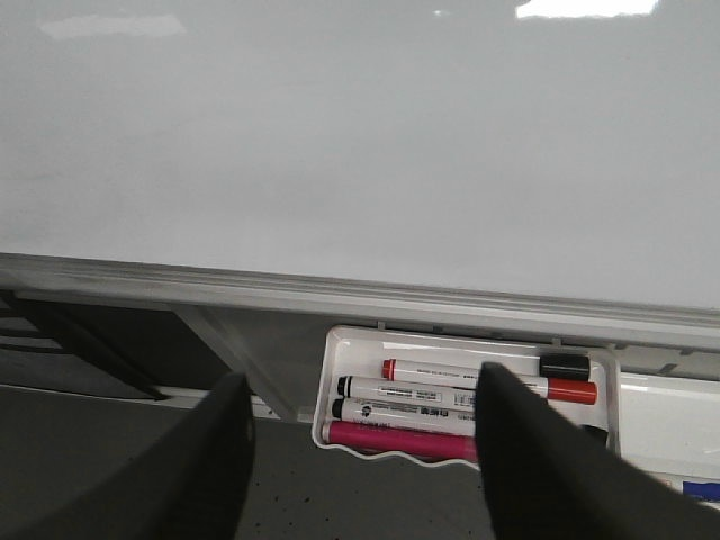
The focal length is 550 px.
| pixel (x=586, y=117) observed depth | 207 mm. |
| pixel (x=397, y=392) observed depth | 382 mm. |
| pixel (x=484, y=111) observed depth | 213 mm. |
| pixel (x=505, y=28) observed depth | 199 mm. |
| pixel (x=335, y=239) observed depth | 249 mm. |
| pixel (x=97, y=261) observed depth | 281 mm. |
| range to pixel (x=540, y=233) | 230 mm. |
